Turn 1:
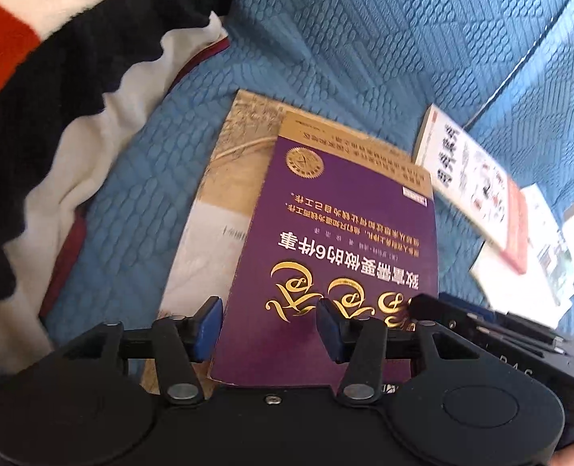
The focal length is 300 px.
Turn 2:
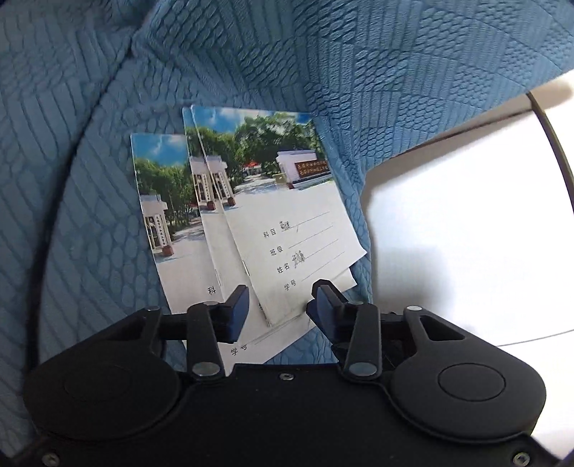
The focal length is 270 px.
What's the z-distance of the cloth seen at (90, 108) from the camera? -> ~13 centimeters
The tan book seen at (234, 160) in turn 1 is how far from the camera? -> ~23 centimeters
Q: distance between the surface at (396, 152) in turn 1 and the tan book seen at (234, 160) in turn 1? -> ~17 centimeters
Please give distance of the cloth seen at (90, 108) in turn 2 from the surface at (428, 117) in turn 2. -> ~35 centimeters
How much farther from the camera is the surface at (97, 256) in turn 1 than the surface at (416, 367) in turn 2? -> 12 centimeters
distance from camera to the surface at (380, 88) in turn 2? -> ~25 centimeters
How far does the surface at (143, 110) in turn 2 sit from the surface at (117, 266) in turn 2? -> ~11 centimeters
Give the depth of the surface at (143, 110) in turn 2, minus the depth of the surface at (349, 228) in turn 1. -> -5 centimeters
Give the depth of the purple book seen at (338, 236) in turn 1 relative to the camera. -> ~21 centimeters
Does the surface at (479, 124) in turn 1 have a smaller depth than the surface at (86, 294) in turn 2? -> no
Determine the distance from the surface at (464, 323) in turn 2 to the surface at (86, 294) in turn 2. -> ~43 centimeters
